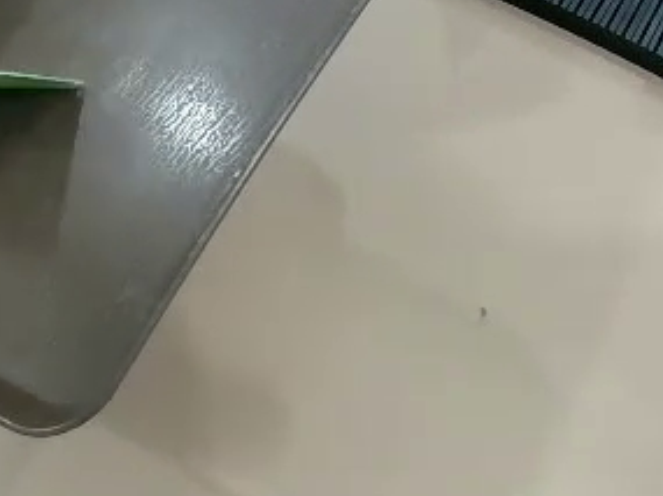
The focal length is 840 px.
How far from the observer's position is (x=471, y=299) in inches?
23.76

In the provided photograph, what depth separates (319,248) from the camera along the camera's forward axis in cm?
62.1

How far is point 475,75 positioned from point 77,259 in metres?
0.419

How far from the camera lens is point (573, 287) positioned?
0.609m

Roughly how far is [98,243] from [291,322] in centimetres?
21.8

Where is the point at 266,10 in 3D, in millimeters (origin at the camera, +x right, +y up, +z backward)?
(-37, 139, -476)

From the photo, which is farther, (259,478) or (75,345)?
(259,478)

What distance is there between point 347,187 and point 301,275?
8.3cm

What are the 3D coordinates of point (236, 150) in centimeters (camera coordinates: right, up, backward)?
(-4.8, 5.0, -42.4)

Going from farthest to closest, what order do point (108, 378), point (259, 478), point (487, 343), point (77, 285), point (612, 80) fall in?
point (612, 80) → point (487, 343) → point (259, 478) → point (77, 285) → point (108, 378)

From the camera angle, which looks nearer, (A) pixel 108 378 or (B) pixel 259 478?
(A) pixel 108 378

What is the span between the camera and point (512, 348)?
586 mm

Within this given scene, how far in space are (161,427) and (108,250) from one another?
0.650 ft

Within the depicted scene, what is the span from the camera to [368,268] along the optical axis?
613 millimetres

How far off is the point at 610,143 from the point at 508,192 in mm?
107

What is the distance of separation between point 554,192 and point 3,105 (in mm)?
412

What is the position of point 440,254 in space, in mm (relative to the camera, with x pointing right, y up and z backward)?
(81, -4, -620)

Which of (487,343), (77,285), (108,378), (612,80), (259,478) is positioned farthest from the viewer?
(612,80)

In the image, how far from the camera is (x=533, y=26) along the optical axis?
2.404ft

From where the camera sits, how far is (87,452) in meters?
0.546

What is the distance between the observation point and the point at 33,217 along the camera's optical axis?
1.353ft

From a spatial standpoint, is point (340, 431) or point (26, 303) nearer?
point (26, 303)

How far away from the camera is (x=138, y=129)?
436 mm
